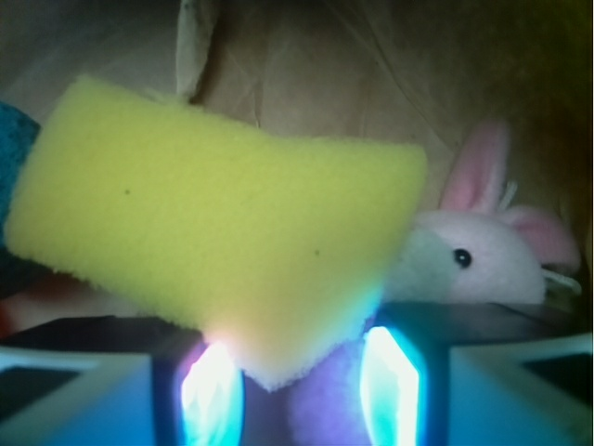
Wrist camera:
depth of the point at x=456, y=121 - 7.7 cm.
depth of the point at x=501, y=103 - 7.5 cm.
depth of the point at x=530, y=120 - 7.3 cm.
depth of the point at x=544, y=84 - 6.8 cm.
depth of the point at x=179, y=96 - 7.3 cm.
